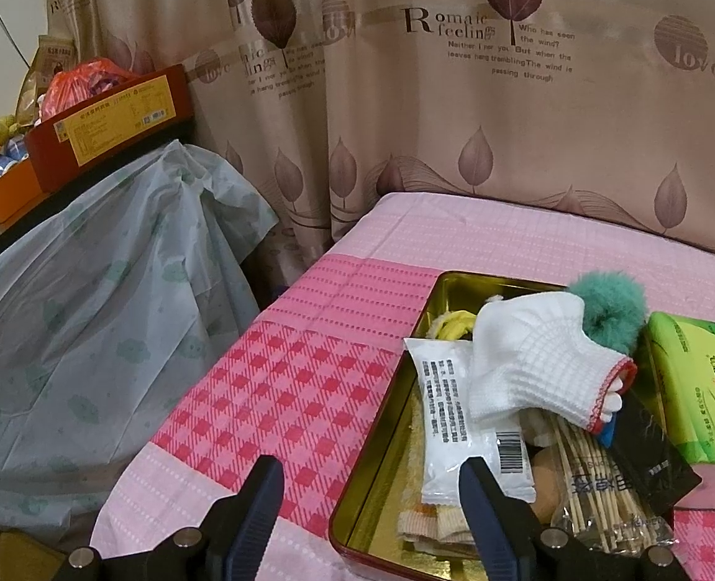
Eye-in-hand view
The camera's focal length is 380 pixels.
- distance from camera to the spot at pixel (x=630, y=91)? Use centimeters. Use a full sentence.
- From the viewpoint of this photo, the spot at pixel (x=630, y=91) is 34.7 cm away.
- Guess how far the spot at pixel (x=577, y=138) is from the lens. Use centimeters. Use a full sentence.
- From the viewpoint of this photo, the spot at pixel (x=577, y=138) is 41.7 cm away.
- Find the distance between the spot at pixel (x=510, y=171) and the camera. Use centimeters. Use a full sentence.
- From the viewpoint of this photo, the spot at pixel (x=510, y=171) is 49.5 cm away.
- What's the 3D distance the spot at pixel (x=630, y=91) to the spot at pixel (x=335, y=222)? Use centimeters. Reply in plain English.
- Straight-line distance, the spot at pixel (x=630, y=91) to the spot at pixel (x=335, y=222): 48.4 cm.
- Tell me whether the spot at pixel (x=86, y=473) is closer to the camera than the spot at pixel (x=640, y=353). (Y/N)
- N
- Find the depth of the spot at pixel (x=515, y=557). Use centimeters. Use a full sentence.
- The image puts the spot at pixel (x=515, y=557) at a depth of 6.0 cm.
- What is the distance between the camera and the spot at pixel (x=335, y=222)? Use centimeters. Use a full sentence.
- The distance between the lens and the spot at pixel (x=335, y=222) is 60.5 cm.
